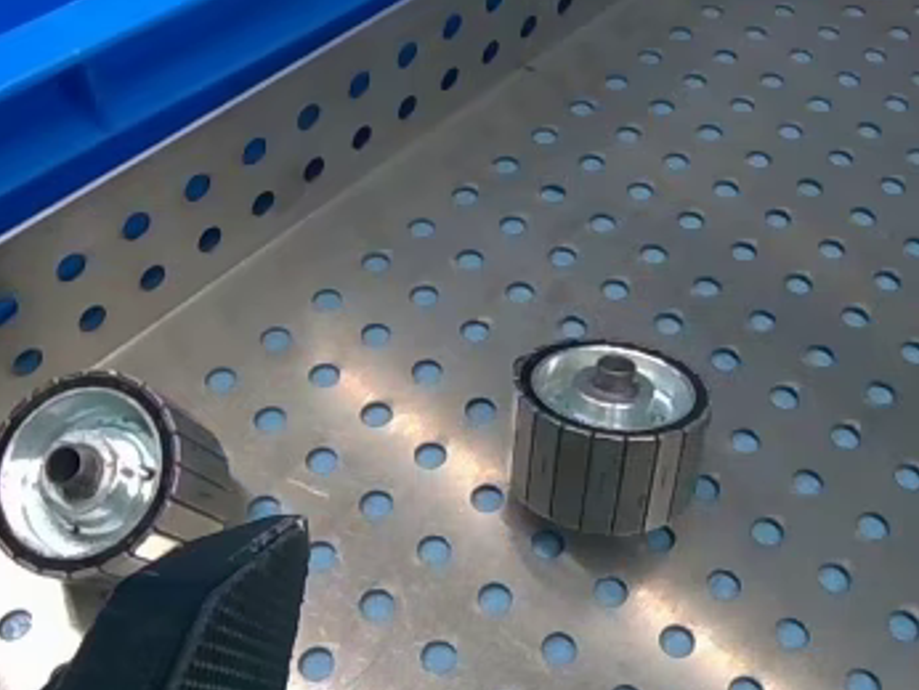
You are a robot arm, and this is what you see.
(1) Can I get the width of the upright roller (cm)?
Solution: 3.4
